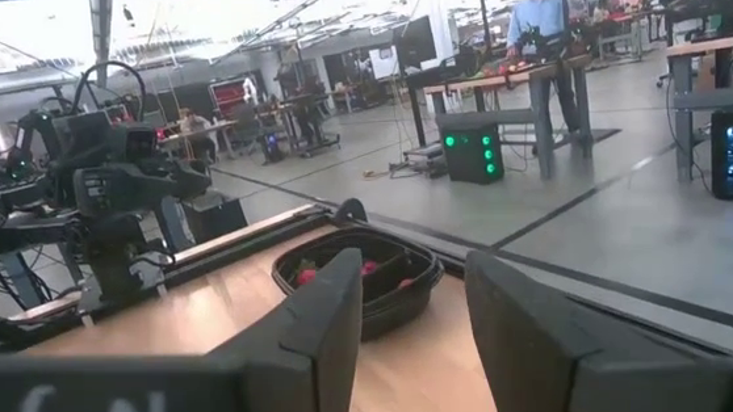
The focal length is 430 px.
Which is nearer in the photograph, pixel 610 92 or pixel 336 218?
pixel 336 218

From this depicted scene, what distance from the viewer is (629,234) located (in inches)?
84.50

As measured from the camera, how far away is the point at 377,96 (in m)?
5.137

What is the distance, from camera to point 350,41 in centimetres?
499.2

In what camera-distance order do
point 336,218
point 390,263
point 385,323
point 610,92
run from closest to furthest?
1. point 385,323
2. point 390,263
3. point 336,218
4. point 610,92

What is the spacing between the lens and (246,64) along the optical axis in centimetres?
494.9

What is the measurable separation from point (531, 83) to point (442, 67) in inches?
34.69

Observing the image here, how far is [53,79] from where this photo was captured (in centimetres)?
430.6

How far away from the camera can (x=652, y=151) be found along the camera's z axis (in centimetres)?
325.0

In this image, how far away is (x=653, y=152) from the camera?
3.215 meters

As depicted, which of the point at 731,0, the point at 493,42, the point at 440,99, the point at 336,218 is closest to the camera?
the point at 336,218

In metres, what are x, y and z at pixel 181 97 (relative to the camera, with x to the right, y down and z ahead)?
(-2.078, -1.222, 4.870)

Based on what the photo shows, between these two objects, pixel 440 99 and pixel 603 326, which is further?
pixel 440 99

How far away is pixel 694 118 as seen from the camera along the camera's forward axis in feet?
8.591

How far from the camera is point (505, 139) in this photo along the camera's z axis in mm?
3502

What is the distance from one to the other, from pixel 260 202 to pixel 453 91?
83.42 inches

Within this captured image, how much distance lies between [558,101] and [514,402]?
3.857 meters

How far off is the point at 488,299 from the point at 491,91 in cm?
385.1

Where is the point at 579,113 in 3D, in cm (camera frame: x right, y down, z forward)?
(174.7, -75.7, 343.0)

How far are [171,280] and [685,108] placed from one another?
2801 mm

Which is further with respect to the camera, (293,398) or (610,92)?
(610,92)

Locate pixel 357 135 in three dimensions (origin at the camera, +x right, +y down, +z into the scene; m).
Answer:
(-0.098, -0.849, 5.188)

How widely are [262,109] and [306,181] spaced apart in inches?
42.27
